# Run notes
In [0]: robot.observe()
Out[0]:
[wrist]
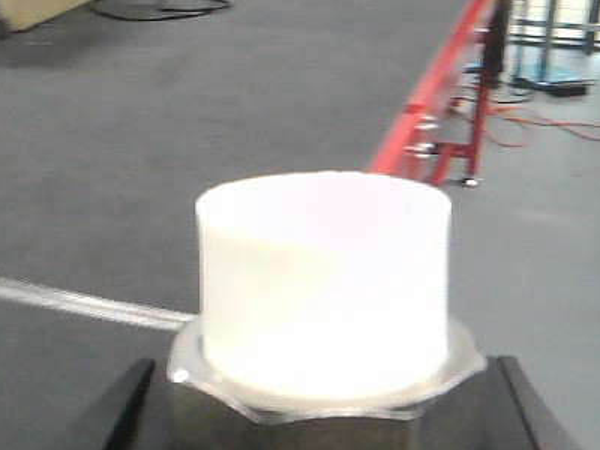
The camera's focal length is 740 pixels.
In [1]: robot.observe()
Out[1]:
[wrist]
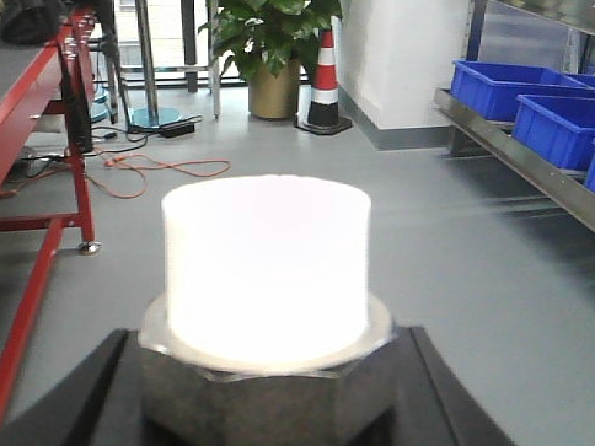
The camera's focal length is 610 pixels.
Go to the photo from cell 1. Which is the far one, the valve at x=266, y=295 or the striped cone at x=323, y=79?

The striped cone.

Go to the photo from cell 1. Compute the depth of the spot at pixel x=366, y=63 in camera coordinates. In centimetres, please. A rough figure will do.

Around 293 centimeters.

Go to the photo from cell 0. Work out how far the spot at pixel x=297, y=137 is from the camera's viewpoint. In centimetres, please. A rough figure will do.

Its depth is about 109 centimeters.

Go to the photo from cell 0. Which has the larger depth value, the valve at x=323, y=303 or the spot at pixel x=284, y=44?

The spot at pixel x=284, y=44 is the farther one.

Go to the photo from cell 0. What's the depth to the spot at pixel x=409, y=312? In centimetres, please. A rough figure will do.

Somewhere near 10 centimeters.

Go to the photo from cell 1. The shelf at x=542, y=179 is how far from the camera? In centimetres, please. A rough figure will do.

I'd estimate 207 centimeters.

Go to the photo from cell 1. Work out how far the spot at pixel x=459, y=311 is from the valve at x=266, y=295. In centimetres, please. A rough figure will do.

It's about 190 centimeters.

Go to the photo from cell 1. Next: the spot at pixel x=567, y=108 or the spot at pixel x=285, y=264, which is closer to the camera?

The spot at pixel x=285, y=264 is closest.

